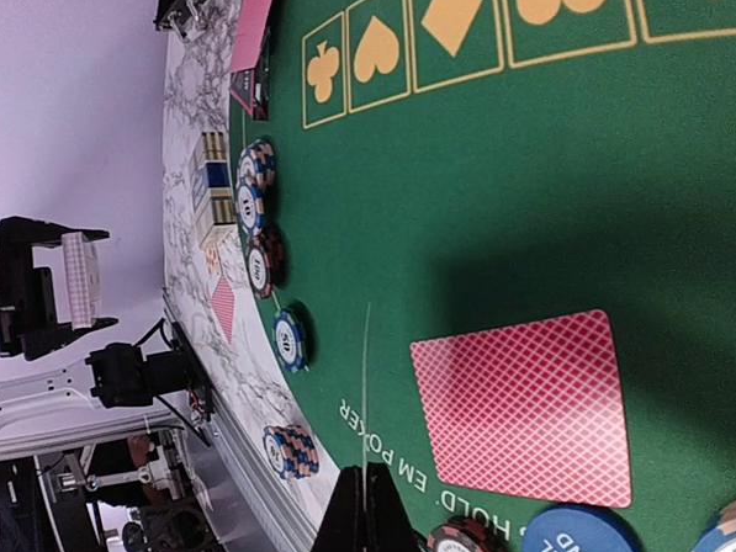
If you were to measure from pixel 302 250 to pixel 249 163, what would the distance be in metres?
0.07

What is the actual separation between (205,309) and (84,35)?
50.5 centimetres

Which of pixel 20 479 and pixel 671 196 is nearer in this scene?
pixel 671 196

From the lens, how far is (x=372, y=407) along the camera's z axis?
0.669 ft

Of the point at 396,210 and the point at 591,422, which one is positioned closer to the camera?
the point at 591,422

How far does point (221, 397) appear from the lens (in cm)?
46.5

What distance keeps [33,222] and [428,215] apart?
286mm

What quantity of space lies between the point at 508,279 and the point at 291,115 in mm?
168

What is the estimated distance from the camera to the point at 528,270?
0.13 meters

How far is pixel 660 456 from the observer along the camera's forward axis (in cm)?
9.2

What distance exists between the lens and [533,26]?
10.8cm

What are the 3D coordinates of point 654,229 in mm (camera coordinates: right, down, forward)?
(73, -11, 92)

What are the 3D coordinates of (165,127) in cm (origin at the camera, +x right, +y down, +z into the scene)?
(-31.8, -23.3, 59.1)

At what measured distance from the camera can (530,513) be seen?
0.427 feet

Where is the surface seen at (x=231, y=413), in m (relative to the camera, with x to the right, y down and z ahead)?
(-0.153, 0.154, 0.443)

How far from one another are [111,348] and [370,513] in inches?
22.19

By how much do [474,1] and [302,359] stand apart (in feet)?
0.66

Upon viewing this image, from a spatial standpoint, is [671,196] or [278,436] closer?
[671,196]

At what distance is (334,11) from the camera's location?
0.622 ft

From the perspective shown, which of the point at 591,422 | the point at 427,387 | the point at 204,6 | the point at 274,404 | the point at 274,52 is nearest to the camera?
the point at 591,422

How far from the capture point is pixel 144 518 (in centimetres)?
221.8

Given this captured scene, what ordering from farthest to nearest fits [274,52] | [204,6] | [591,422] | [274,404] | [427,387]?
1. [204,6]
2. [274,404]
3. [274,52]
4. [427,387]
5. [591,422]

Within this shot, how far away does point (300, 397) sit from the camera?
273 mm
